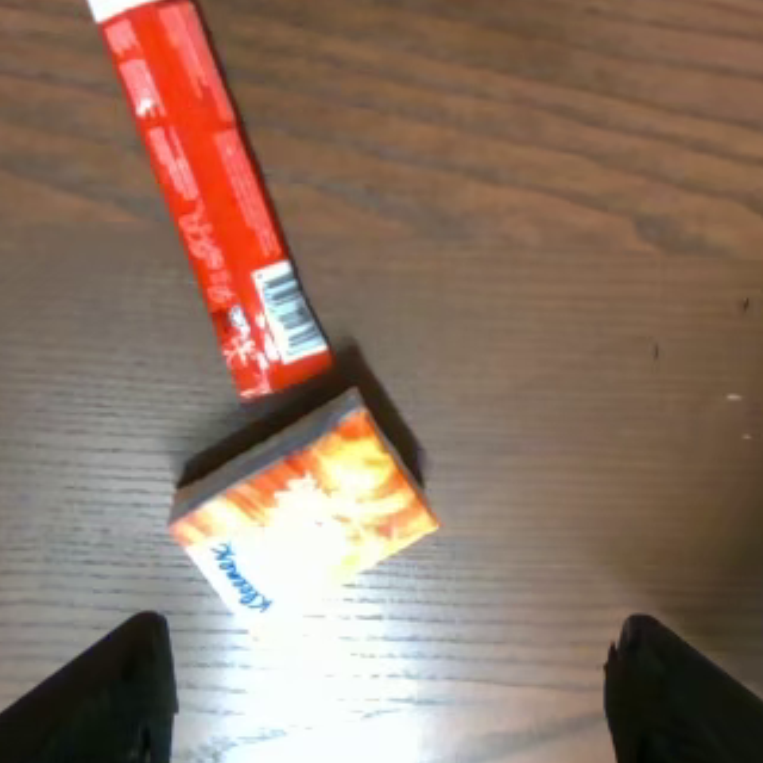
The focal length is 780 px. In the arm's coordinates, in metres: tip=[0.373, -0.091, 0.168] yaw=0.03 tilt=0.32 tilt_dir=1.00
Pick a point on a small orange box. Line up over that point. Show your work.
Small orange box: pixel (308, 511)
Spot straight below the gripper: (289, 385)
Gap right in the picture: about 0.004 m
Gap up in the picture: about -0.036 m
Picture right, in the arm's axes = (cos(yaw), sin(yaw)) = (cos(0.03), sin(0.03)) = (1.000, 0.030)
Picture up, in the arm's axes = (-sin(yaw), cos(yaw)) = (-0.030, 1.000)
Move = gap right * picture right + gap up * picture up = 0.004 * (1.000, 0.030) + (-0.036) * (-0.030, 1.000) = (0.005, -0.036) m
Goal = tip + move = (0.373, -0.091) + (0.005, -0.036) = (0.378, -0.127) m
Distance to move = sqrt(0.005^2 + (-0.036)^2) = 0.036 m
Lined up before moving (within 0.02 m)? 0.036 >= 0.02, so no
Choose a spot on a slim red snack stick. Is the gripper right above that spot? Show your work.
Slim red snack stick: pixel (144, 5)
Spot straight below the gripper: (289, 385)
Gap right in the picture: about -0.042 m
Gap up in the picture: about 0.114 m
Picture right, in the arm's axes = (cos(yaw), sin(yaw)) = (cos(0.03), sin(0.03)) = (1.000, 0.030)
Picture up, in the arm's axes = (-sin(yaw), cos(yaw)) = (-0.030, 1.000)
Move = gap right * picture right + gap up * picture up = -0.042 * (1.000, 0.030) + 0.114 * (-0.030, 1.000) = (-0.045, 0.113) m
Goal = tip + move = (0.373, -0.091) + (-0.045, 0.113) = (0.328, 0.022) m
Distance to move = sqrt((-0.045)^2 + 0.113^2) = 0.122 m
Lined up (within 0.02 m)? 0.122 >= 0.02, so no
